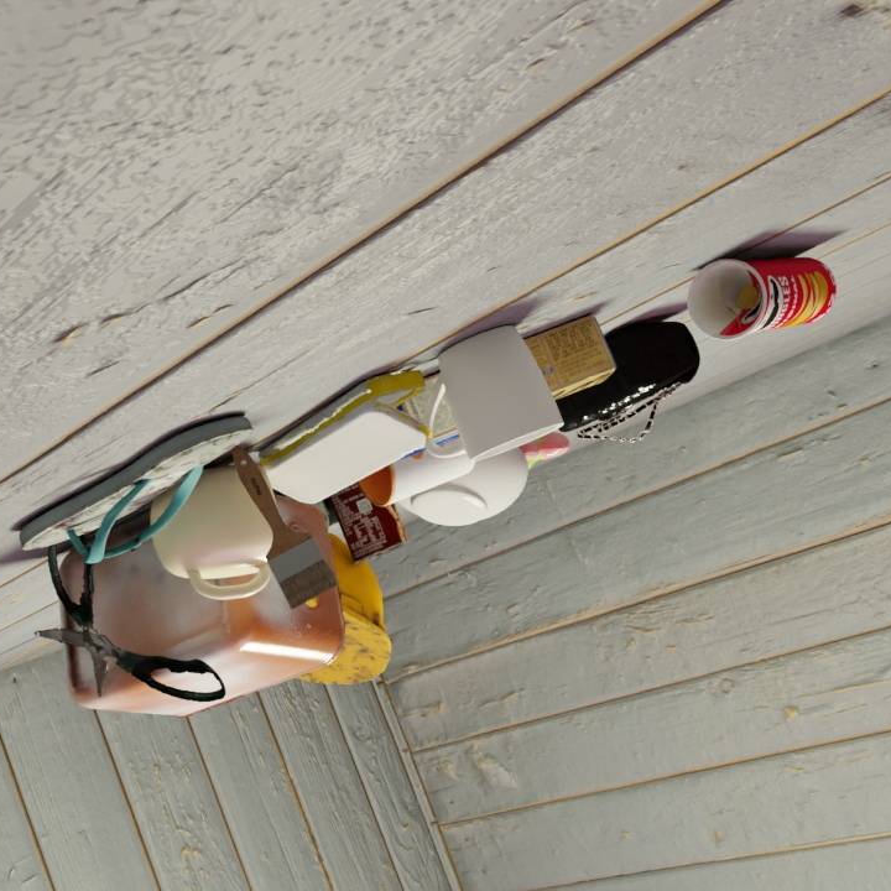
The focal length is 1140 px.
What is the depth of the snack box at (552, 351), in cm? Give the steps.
Edges: (404, 413), (601, 331)
True size across the line of sight ≈ 19.0 cm
Size in pixels = √((601 − 404)² + (413 − 331)²) = 213 px
Depth = focal length × true size ÷ size in pixels = 1140 × 19.0 ÷ 213 = 101.7 cm
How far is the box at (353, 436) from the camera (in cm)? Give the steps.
Edges: (261, 468), (423, 381)
True size across the line of sight ≈ 15.7 cm
Size in pixels = √((423 − 261)² + (468 − 381)²) = 184 px
Depth = focal length × true size ÷ size in pixels = 1140 × 15.7 ÷ 184 = 97.3 cm
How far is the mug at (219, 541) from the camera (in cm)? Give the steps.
Edges: (238, 475), (164, 569)
True size across the line of sight ≈ 10.5 cm
Size in pixels = √((238 − 164)² + (569 − 475)²) = 120 px
Depth = focal length × true size ÷ size in pixels = 1140 × 10.5 ÷ 120 = 99.8 cm
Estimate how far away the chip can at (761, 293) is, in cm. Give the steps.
Edges: (687, 295), (836, 291)
True size across the line of sight ≈ 13.9 cm
Size in pixels = √((836 − 687)² + (295 − 291)²) = 149 px
Depth = focal length × true size ÷ size in pixels = 1140 × 13.9 ÷ 149 = 106.3 cm
